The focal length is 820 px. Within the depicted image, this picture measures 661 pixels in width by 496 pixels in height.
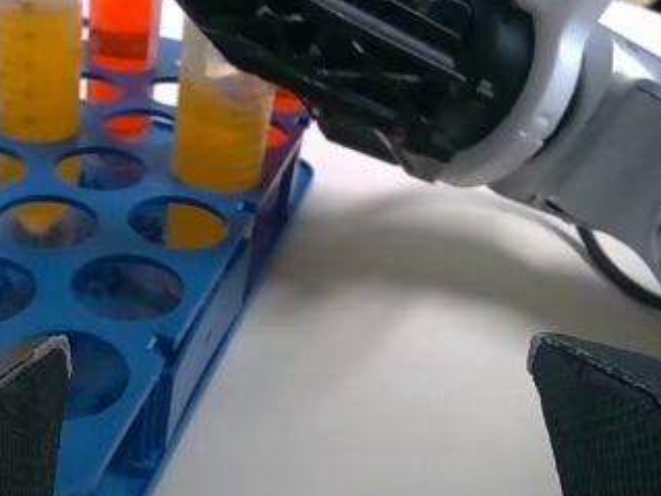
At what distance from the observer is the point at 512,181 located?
27.9 centimetres

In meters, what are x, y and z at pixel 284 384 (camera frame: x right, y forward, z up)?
(-0.014, 0.248, -0.042)

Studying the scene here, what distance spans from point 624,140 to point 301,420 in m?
0.132

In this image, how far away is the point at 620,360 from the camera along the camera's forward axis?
91 mm

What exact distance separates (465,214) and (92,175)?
17.2 centimetres

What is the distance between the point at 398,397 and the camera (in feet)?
0.830

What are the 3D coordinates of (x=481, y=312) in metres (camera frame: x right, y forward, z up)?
(0.053, 0.299, -0.023)

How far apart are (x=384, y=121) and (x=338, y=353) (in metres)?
0.079

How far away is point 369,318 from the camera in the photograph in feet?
0.937

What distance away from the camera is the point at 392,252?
325mm

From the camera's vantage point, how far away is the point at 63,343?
100 millimetres

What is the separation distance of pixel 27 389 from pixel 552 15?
0.619 ft

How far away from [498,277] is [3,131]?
18.7 centimetres

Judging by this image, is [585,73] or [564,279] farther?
[564,279]

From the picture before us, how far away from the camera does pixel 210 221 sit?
243mm

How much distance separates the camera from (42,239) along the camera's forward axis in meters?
0.219

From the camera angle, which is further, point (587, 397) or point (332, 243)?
point (332, 243)

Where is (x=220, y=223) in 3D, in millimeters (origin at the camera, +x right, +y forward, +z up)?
(-32, 239, 7)

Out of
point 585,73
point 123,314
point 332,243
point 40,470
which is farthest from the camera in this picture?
point 332,243

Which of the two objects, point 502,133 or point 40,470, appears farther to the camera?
point 502,133

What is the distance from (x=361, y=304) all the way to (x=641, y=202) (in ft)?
0.312

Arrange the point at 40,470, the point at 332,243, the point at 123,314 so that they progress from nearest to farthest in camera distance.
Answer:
the point at 40,470 → the point at 123,314 → the point at 332,243

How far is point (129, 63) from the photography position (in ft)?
1.021
